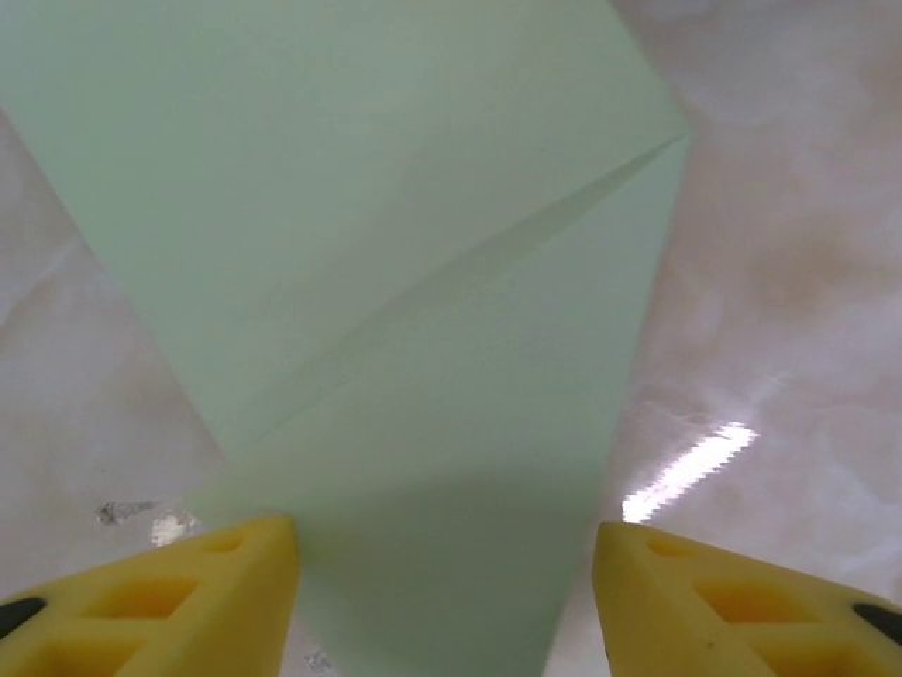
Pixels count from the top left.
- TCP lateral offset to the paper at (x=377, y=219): left 0.015 m
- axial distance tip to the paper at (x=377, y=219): 0.045 m
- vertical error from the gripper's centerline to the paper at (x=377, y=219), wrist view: up 0.045 m
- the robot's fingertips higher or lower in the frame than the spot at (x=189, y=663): higher
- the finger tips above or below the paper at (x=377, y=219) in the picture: below
